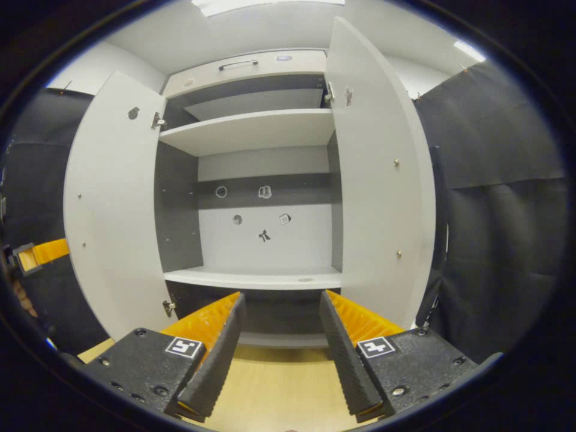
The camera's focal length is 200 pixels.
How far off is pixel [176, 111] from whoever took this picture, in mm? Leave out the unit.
450
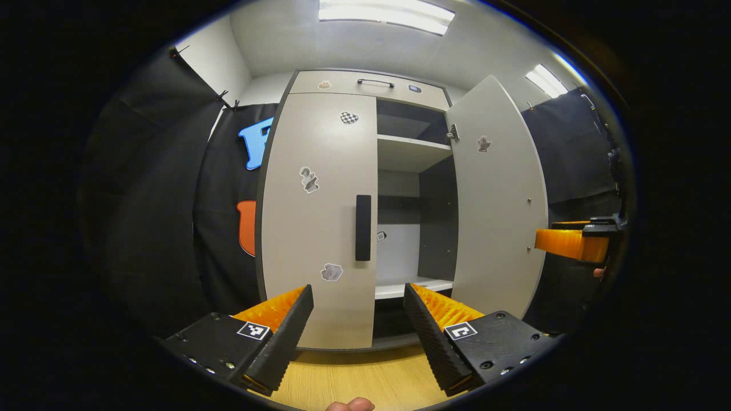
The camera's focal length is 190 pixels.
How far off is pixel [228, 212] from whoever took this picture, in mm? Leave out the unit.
673
